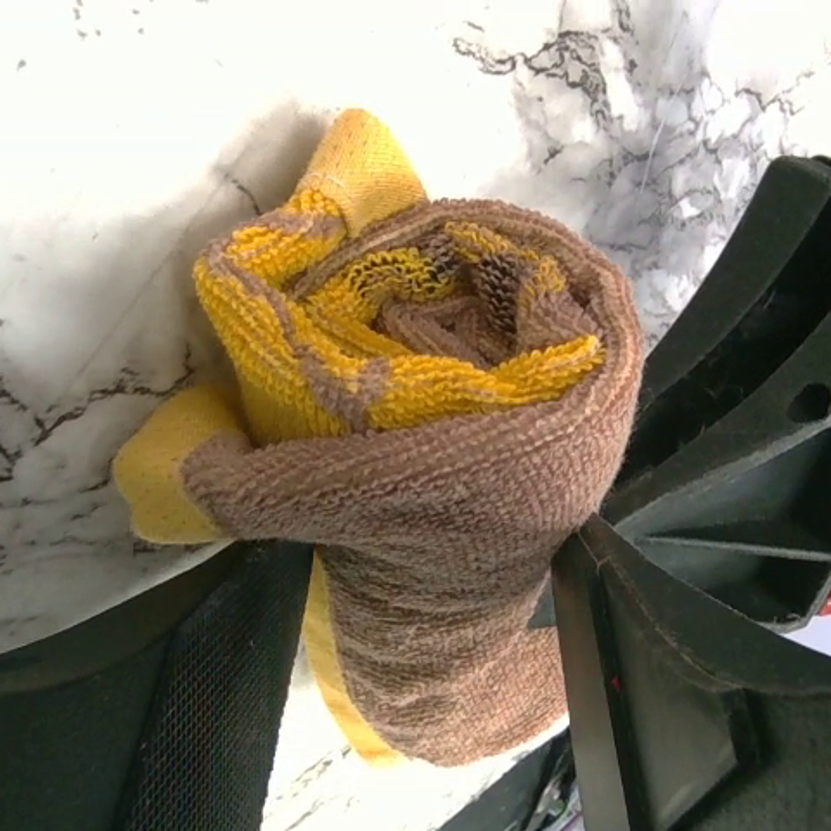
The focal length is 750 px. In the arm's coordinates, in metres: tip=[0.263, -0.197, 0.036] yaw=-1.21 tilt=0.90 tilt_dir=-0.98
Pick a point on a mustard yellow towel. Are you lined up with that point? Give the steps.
Mustard yellow towel: at (405, 440)
Going straight down, the gripper lands at: (429, 518)
Offset right in the image ≈ -0.021 m
Offset up in the image ≈ 0.043 m
Image right, in the arm's axes = (cos(yaw), sin(yaw)) = (cos(-1.21), sin(-1.21)) = (0.353, -0.936)
Image up, in the arm's axes = (-sin(yaw), cos(yaw)) = (0.936, 0.353)
Move = offset right * image right + offset up * image up = -0.021 * (0.353, -0.936) + 0.043 * (0.936, 0.353) = (0.033, 0.035) m
Goal = tip + move = (0.263, -0.197) + (0.033, 0.035) = (0.296, -0.162) m
Distance to move = sqrt(0.033^2 + 0.035^2) = 0.048 m
Lined up (within 0.02 m)? 0.048 >= 0.02, so no
